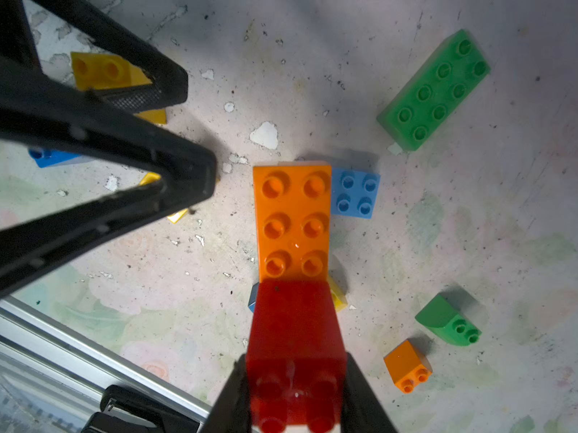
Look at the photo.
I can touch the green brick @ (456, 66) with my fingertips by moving 10 cm to the right, 10 cm up and 12 cm forward.
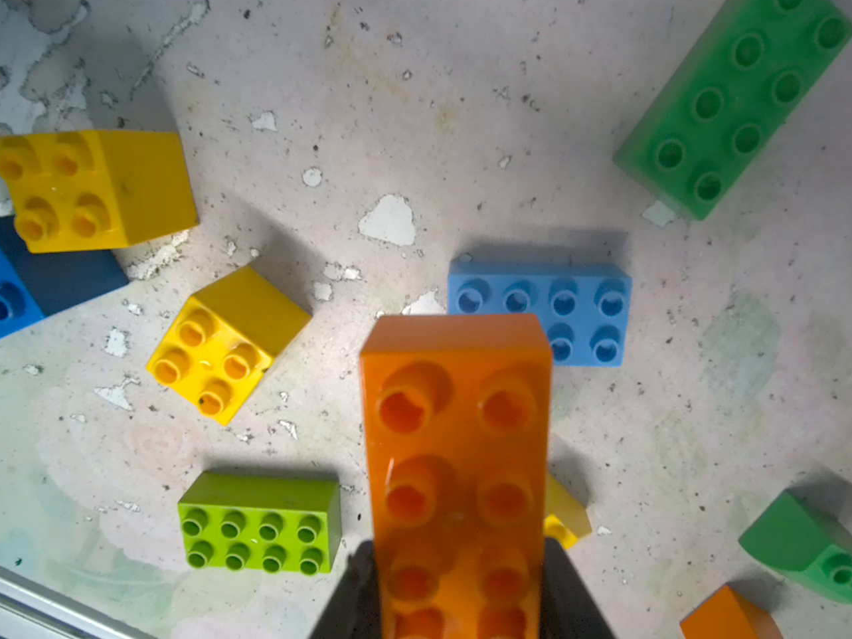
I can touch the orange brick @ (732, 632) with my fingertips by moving 13 cm to the right, 13 cm down and 6 cm forward.
